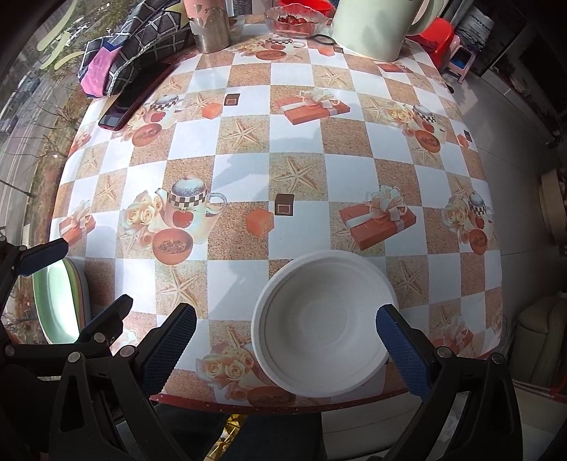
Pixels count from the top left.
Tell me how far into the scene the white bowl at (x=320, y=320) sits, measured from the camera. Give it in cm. 21 cm
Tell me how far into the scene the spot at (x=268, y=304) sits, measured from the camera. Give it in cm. 17 cm
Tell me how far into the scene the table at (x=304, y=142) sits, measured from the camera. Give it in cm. 24 cm
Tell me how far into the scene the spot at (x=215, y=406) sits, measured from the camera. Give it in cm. 19 cm
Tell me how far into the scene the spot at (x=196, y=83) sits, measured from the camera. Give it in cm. 25 cm
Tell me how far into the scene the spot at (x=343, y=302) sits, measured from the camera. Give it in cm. 21 cm
